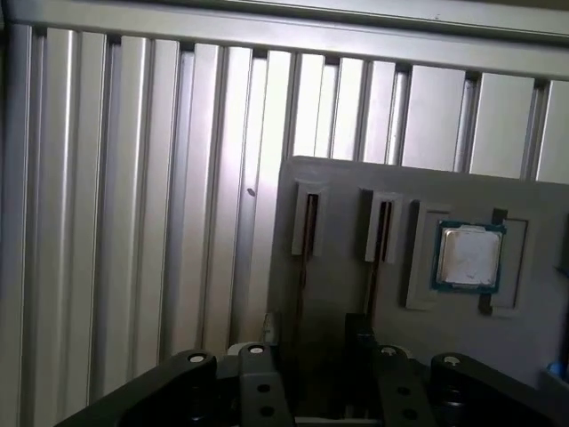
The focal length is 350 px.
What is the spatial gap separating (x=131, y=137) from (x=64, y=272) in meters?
0.09

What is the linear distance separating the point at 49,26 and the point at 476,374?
251 mm

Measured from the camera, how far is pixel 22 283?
198 mm

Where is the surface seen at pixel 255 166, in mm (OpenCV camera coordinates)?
(-16, -28, 197)

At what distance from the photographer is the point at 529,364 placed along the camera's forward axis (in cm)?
20.0

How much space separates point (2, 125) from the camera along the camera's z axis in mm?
192

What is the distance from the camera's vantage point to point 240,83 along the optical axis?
0.632 ft

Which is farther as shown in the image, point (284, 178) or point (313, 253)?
point (284, 178)

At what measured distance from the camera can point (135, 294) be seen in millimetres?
201

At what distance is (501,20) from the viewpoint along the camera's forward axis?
0.623 ft

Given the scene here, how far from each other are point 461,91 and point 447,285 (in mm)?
107

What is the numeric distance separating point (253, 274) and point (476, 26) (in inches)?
7.23

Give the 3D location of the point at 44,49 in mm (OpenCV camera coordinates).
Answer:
(-132, -92, 191)

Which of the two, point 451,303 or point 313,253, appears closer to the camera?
point 313,253

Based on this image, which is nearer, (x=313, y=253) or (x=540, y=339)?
(x=313, y=253)

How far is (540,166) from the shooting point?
19.8 centimetres

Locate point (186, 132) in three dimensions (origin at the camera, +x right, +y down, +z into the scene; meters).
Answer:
(-0.055, -0.047, 0.196)

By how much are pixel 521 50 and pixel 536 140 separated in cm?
5.1

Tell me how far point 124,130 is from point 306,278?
130mm

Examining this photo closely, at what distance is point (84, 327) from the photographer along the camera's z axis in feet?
0.66

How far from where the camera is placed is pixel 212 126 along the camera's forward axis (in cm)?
19.4
